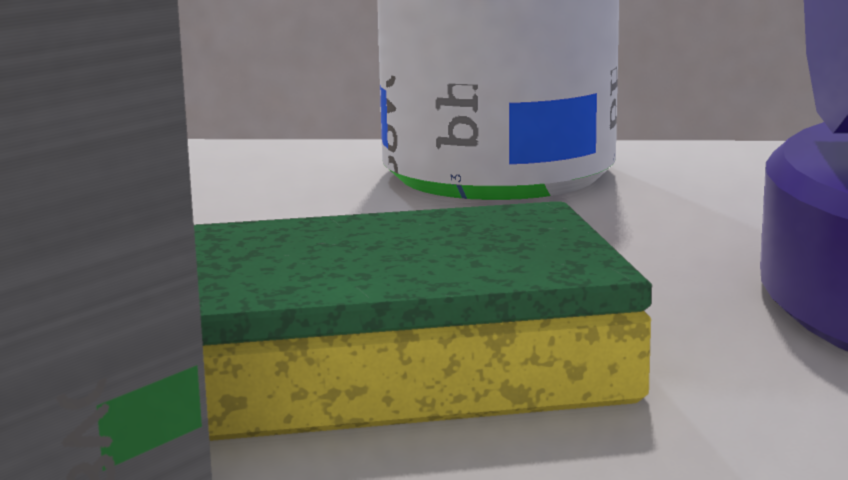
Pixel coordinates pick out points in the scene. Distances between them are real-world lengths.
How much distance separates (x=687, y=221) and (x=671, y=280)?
5.7 cm

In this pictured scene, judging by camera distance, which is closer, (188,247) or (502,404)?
(188,247)

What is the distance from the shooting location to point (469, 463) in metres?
0.245

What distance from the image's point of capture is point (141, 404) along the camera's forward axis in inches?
8.53

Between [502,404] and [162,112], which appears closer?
[162,112]

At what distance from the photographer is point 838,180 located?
29.8 cm

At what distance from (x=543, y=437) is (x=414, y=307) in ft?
0.114

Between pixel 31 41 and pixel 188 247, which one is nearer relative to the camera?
pixel 31 41

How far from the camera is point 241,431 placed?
255mm

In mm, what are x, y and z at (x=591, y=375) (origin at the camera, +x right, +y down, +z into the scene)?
(33, 27, 264)

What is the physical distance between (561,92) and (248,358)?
19.1 centimetres

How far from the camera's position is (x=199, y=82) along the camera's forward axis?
2.897 ft

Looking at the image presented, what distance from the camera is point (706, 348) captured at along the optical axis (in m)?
0.298

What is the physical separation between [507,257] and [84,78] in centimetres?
10.9

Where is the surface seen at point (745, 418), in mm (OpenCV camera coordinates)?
(63, 35, 261)

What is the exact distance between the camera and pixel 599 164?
43.1 centimetres

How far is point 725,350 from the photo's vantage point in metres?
0.296
